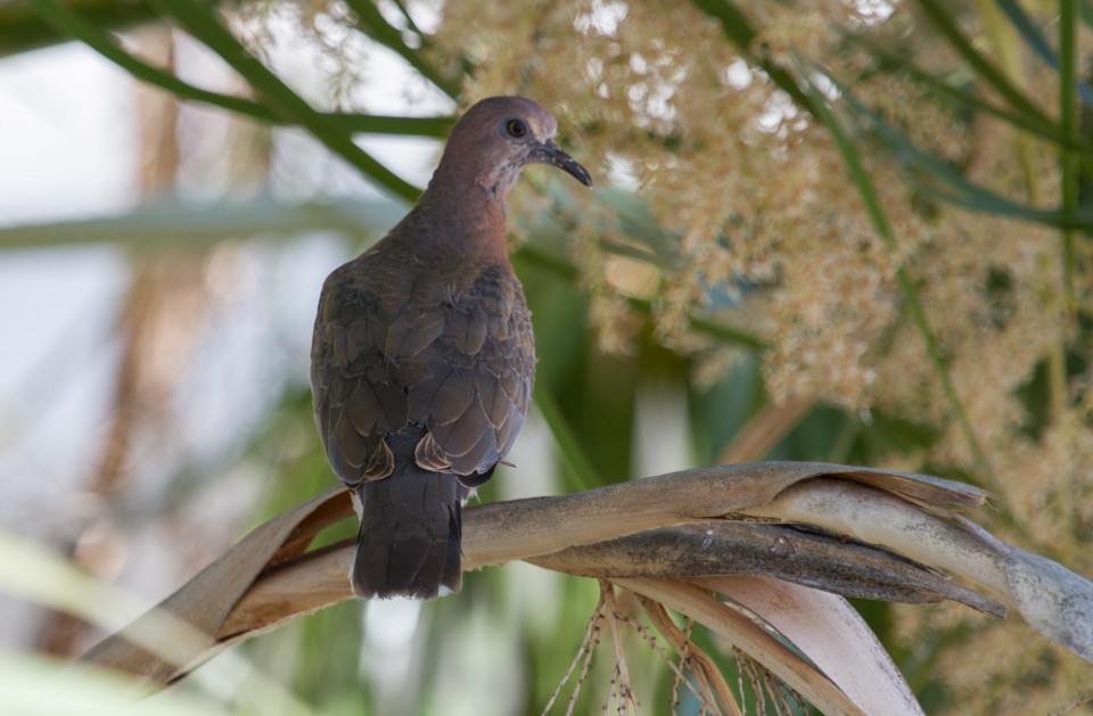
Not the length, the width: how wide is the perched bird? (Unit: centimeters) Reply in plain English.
Side to side, the width of the perched bird is about 10.1 cm.
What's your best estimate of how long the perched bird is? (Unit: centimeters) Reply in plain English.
The estimated length of the perched bird is 23.5 cm.
